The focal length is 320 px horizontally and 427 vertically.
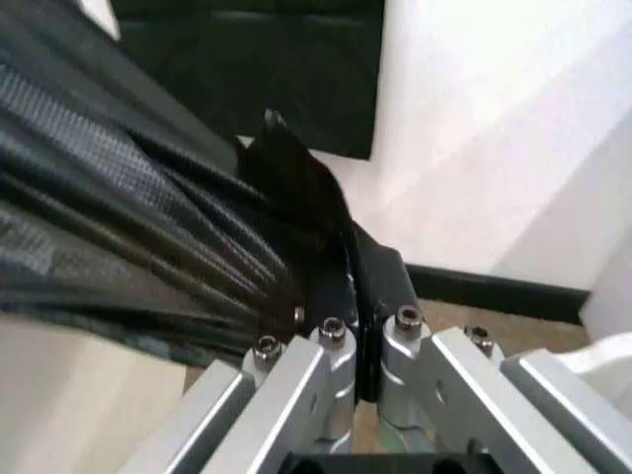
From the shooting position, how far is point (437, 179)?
42.4 cm

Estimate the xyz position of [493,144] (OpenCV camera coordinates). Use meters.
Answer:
(0.221, -0.087, 0.387)

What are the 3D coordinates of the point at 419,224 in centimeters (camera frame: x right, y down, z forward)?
(15.5, -1.7, 46.4)

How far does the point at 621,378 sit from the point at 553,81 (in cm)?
27.8

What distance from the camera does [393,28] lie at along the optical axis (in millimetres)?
344

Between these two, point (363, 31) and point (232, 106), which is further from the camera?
point (232, 106)

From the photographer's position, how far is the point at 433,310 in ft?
1.670

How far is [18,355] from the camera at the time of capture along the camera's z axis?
47.0 centimetres

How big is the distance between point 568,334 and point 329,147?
42.0 centimetres

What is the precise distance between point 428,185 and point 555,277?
0.748 feet

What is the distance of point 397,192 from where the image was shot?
1.456 feet

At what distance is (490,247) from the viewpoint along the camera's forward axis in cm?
46.1

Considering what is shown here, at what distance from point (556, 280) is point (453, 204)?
0.621 ft

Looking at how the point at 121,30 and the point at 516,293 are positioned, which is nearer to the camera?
the point at 121,30

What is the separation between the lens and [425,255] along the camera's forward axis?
49.0 cm

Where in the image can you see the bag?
[148, 257]

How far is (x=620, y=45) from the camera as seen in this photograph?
31.5 cm
